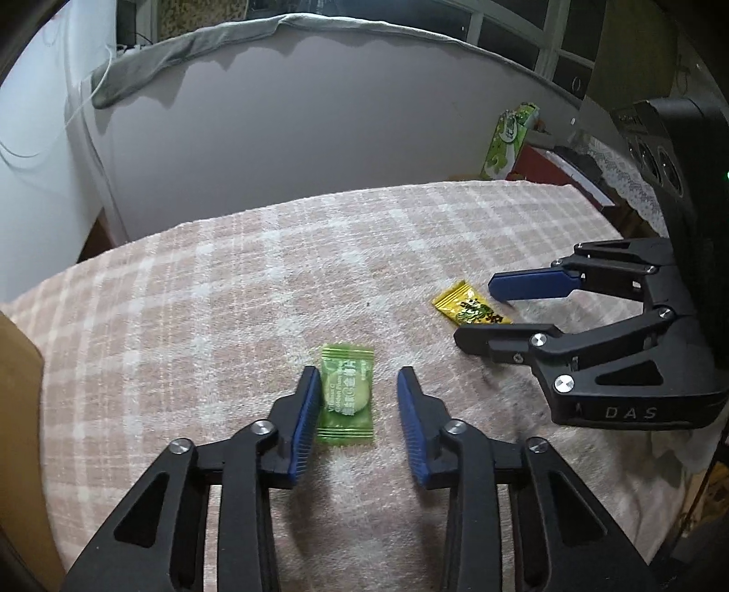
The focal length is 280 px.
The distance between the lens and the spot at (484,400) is 12.5 centimeters.
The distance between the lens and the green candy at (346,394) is 11.9 centimeters.
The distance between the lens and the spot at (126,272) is 15.1 centimeters.
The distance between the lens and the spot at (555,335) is 9.2 centimeters.
